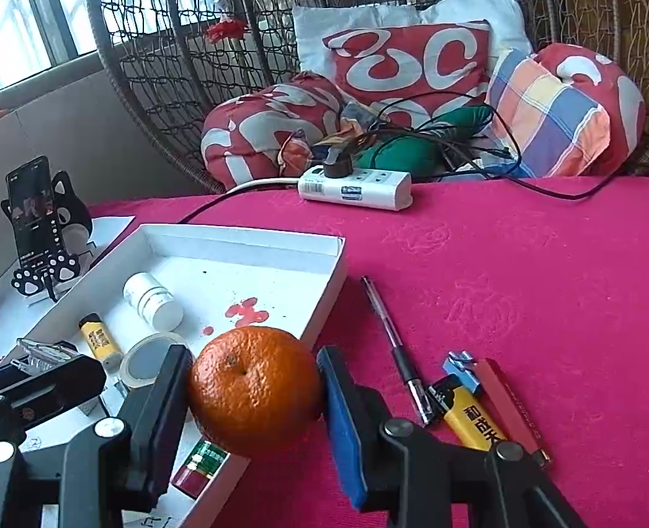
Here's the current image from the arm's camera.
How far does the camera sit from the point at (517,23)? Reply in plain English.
The point at (517,23) has a depth from the camera of 64.8 cm.

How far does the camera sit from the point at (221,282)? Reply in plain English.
The point at (221,282) has a depth from the camera of 35.8 cm.

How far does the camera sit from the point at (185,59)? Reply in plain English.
The point at (185,59) has a depth from the camera of 63.7 cm.

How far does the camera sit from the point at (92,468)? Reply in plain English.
The point at (92,468) has a depth from the camera of 5.6 cm.

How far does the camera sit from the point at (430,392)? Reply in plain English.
The point at (430,392) has a depth from the camera of 22.0 cm.

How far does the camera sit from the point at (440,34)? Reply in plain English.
The point at (440,34) has a depth from the camera of 70.1 cm.

